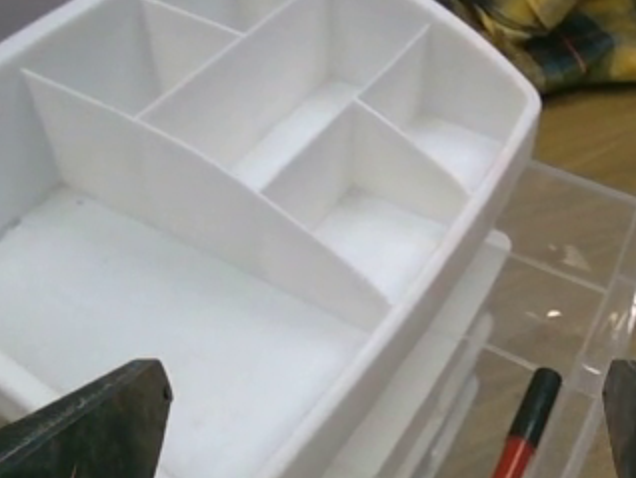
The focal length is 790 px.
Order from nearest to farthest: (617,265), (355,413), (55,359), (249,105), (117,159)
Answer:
(355,413), (55,359), (117,159), (249,105), (617,265)

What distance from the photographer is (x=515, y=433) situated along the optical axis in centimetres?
30.6

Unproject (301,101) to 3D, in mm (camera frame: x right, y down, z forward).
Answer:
(-7, -63, 367)

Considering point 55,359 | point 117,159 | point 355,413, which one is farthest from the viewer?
point 117,159

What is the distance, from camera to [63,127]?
1.003ft

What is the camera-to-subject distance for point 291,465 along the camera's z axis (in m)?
0.222

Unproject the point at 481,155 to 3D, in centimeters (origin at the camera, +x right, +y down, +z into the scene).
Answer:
(7.3, -3.7, 34.4)

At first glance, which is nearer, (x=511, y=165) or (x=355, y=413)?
(x=355, y=413)

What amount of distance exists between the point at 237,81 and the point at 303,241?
0.086 meters

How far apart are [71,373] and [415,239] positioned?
0.441ft

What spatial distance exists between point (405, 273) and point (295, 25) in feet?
0.392

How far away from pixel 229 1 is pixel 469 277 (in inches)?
6.75

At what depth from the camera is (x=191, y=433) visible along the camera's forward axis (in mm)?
253

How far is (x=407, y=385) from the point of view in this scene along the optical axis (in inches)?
13.32

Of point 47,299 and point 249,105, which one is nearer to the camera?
point 47,299

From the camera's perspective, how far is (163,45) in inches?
13.45

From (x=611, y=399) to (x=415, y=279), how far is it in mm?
129

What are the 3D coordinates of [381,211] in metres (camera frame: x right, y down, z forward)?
(0.026, -0.011, 0.321)

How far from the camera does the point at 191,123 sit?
0.302 m

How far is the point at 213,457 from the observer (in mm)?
247

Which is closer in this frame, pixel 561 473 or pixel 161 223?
pixel 561 473

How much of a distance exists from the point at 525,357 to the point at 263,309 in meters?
0.279

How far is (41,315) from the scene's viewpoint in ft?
0.946
